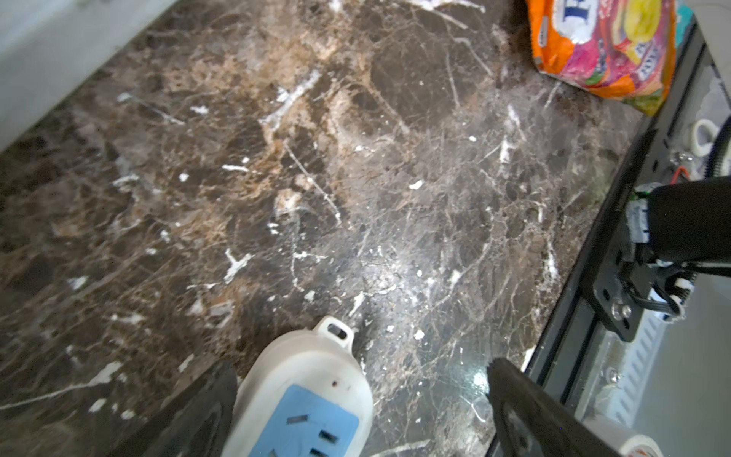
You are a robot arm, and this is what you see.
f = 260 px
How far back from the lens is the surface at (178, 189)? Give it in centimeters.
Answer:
Close to 10.9 centimeters.
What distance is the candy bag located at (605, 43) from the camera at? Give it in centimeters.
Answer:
19.9 centimeters, roughly.
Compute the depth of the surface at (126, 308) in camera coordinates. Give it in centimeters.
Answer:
That's 10.0 centimeters.
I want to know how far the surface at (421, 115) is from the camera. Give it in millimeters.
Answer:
160 millimeters or so.
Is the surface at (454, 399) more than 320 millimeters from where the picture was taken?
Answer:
Nope.
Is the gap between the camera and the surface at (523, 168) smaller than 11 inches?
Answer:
Yep.
